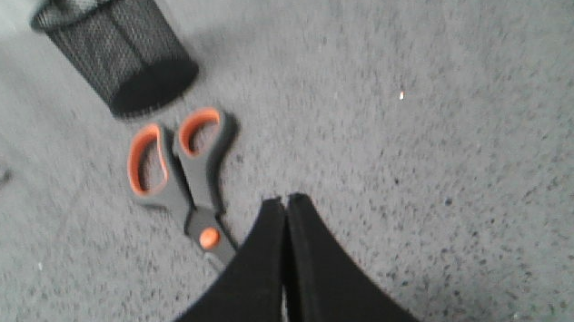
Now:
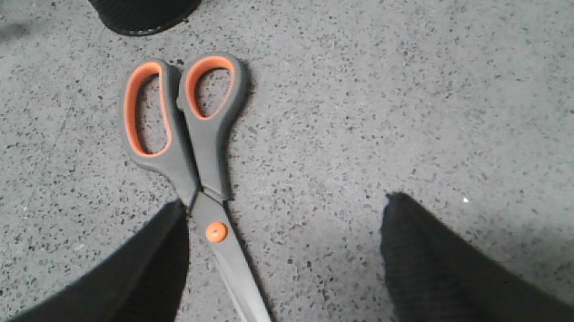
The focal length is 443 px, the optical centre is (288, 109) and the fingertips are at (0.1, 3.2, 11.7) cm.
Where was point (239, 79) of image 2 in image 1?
[224, 122]
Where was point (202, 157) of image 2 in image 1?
[194, 183]
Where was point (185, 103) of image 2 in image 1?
[179, 149]
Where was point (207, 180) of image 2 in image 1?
[199, 199]
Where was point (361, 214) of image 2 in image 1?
[340, 197]
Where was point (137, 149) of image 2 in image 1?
[138, 191]
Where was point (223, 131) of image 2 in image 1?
[213, 161]
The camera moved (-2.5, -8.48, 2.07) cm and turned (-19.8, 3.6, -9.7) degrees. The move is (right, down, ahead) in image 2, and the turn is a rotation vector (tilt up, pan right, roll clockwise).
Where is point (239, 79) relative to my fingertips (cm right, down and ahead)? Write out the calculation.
Same point in image 1: (224, 122)
Lens distortion: small
Corrected for the turn = (224, 122) rotated by (19.8, -3.6, 9.7) degrees = (203, -51)
Shift in y = -51 - 79 = -130 px
Pixels from centre = -51 - 109 = -160 px
Depth = (focal length * move down - pixels from centre * move ahead) / shift = (443 * (-8.48) - (-160) * 2.07) / (-130) = (-3756.64 - (-331.2)) / (-130) = -3425.44 / (-130) = 26.3 cm
Right of the camera = (x - centre x) * depth / focal length = (239 - 288) * 26.3 / 443 = -2.9 cm
Down from the camera = (y - centre y) * depth / focal length = (79 - 109) * 26.3 / 443 = -1.8 cm
Offset = (right, down, depth) - fingertips = (-2.9, -1.8, 26.3) - (0.1, 3.2, 11.7) = (-3.0, -5.0, 14.6) cm
Would the fingertips close on that exact spot? no
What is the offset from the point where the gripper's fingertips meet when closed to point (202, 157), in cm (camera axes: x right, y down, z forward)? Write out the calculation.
Same point in image 1: (194, 183)
Lens distortion: small
Corrected for the turn = (194, 183) rotated by (19.8, -3.6, 9.7) degrees = (165, 9)
Shift in y = 9 - 157 = -148 px
Pixels from centre = 9 - 109 = -100 px
Depth = (focal length * move down - pixels from centre * move ahead) / shift = (443 * (-8.48) - (-100) * 2.07) / (-148) = (-3756.64 - (-207)) / (-148) = -3549.64 / (-148) = 24.0 cm
Right of the camera = (x - centre x) * depth / focal length = (202 - 288) * 24.0 / 443 = -4.7 cm
Down from the camera = (y - centre y) * depth / focal length = (157 - 109) * 24.0 / 443 = 2.6 cm
Offset = (right, down, depth) - fingertips = (-4.7, 2.6, 24.0) - (0.1, 3.2, 11.7) = (-4.8, -0.6, 12.3) cm
Would the fingertips close on that exact spot? no
